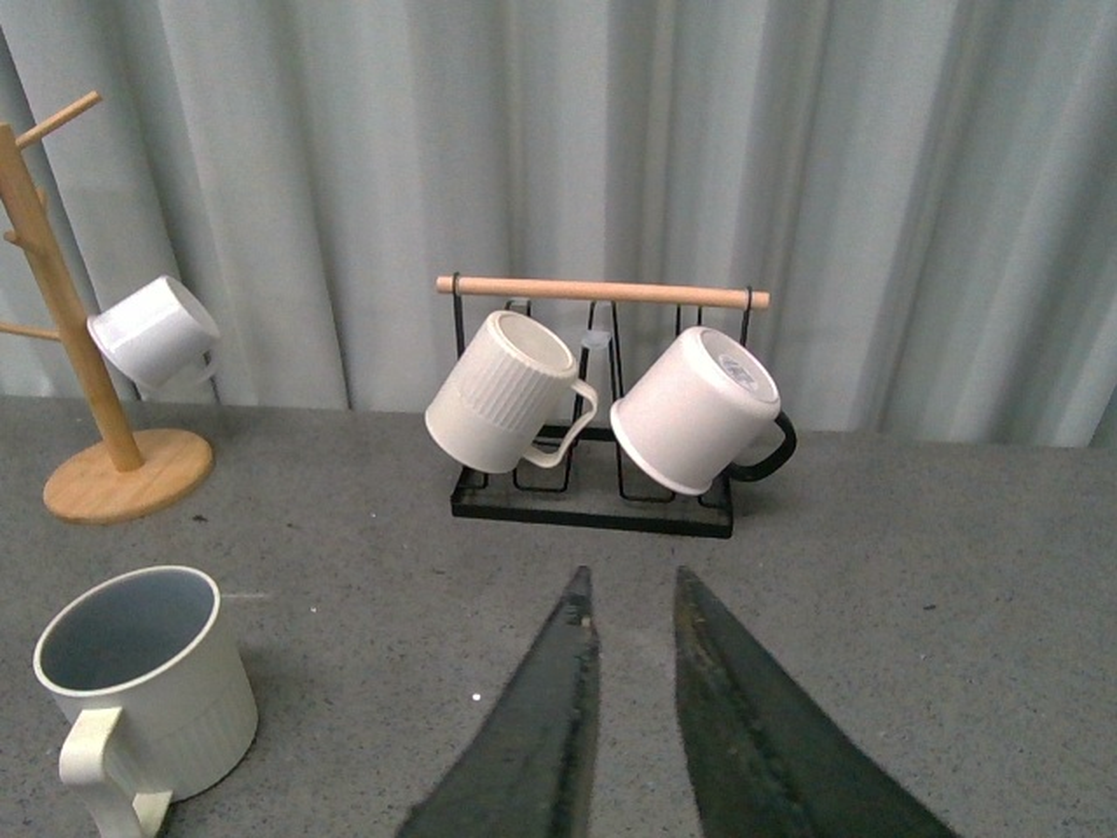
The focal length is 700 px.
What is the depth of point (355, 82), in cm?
55.6
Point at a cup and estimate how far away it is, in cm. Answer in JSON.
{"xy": [137, 662], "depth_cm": 37.0}
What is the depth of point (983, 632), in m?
0.46
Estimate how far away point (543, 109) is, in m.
0.57
